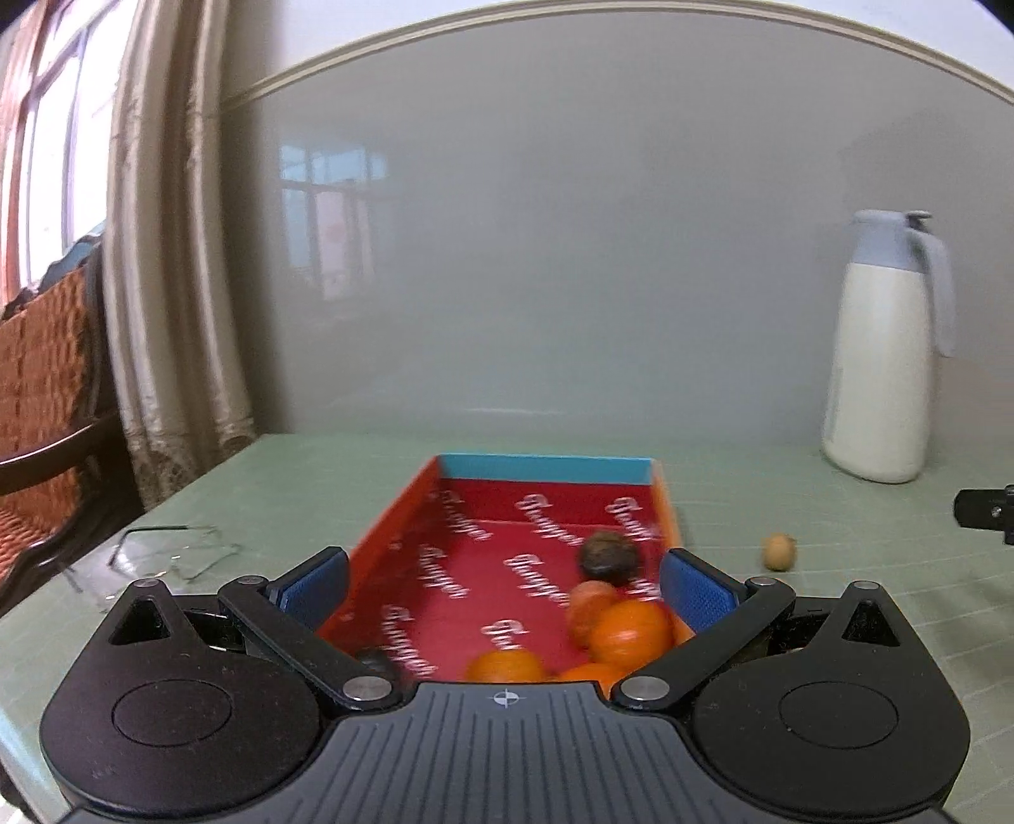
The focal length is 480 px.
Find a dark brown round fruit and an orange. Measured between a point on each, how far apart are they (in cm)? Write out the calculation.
Dark brown round fruit: pixel (607, 556), depth: about 29.0 cm
Orange: pixel (501, 665), depth: about 19.1 cm
Difference in the image plane: about 7.0 cm
Depth difference = 29.0 - 19.1 = 9.9 cm
Straight-line distance = sqrt(difference in the image plane^2 + depth difference^2) = sqrt(7.0^2 + 9.9^2) = 12.1 cm
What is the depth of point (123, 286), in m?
0.491
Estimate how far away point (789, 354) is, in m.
0.478
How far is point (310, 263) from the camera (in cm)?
58.7
